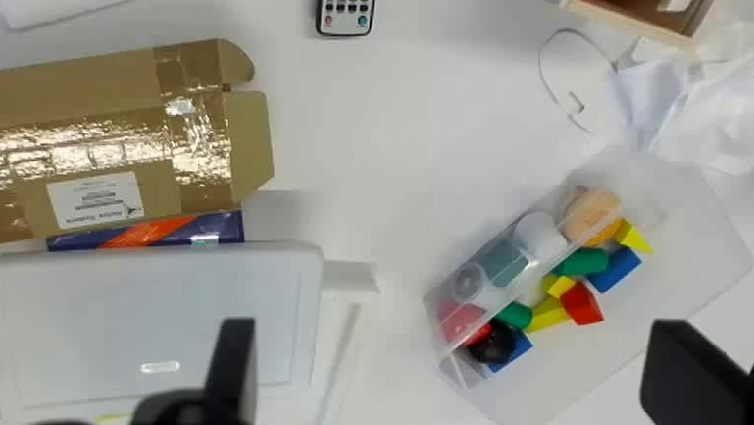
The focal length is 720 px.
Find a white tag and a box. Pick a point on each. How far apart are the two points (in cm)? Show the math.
White tag: pixel (96, 200), depth ≈ 65.2 cm
Box: pixel (105, 141), depth ≈ 61.6 cm
Difference across the image ≈ 5.1 cm
Depth difference = 65.2 - 61.6 = 3.6 cm
Total distance = √(difference across the image² + depth difference²) = √(5.1² + 3.6²) = 6.2 cm
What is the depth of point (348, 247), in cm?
80.5
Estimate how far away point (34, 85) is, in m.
0.587
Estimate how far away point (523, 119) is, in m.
0.761
